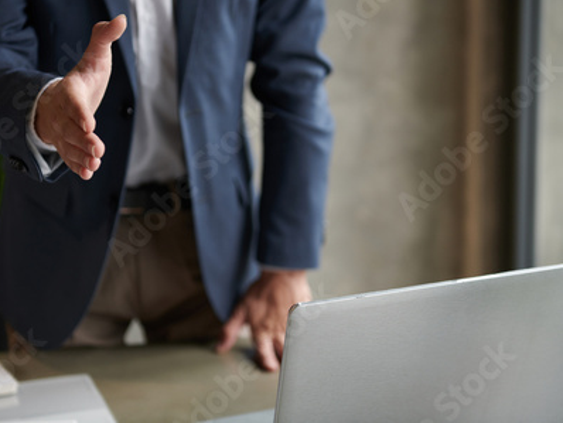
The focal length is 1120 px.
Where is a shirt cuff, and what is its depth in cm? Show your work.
Location: (40, 146)
Endpoints: (40, 89), (45, 177)
Span in the image = sqrt((45 - 40)**2 + (177 - 89)**2) = 88 px
Actual span ~ 10.5 cm
Depth = focal length * actual span / span in the image = 1120 * 10.5 / 88 = 133.6 cm
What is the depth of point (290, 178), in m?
1.651
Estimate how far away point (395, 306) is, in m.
1.090
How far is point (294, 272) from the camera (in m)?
1.640
